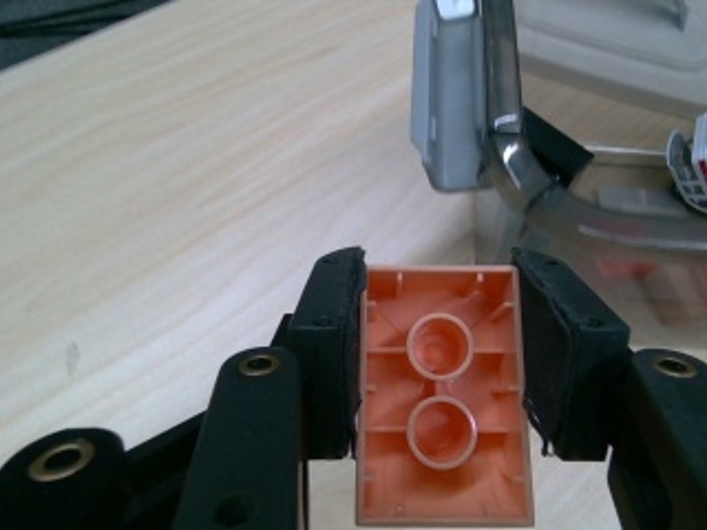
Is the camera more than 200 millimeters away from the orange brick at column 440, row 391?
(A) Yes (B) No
B
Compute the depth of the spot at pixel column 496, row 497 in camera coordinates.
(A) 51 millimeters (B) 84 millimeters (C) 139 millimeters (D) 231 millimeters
B
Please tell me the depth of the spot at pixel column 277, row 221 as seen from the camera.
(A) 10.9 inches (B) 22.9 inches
A
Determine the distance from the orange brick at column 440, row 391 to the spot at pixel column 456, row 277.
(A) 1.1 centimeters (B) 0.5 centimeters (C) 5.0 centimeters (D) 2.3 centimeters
D
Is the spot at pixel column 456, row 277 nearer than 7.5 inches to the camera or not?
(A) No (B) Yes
B
